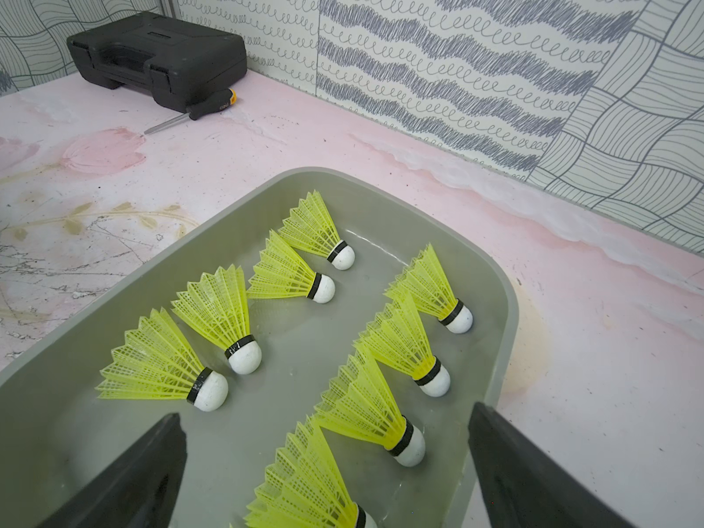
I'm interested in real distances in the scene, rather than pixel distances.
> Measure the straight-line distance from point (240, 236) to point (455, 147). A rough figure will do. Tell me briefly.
Just about 41 cm.
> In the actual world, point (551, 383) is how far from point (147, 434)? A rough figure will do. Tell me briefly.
I'd say 32 cm.
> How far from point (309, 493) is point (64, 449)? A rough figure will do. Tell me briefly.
approx 18 cm
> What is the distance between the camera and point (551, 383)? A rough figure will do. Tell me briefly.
Maybe 29 cm.
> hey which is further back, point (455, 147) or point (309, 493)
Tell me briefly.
Point (455, 147) is the more distant one.
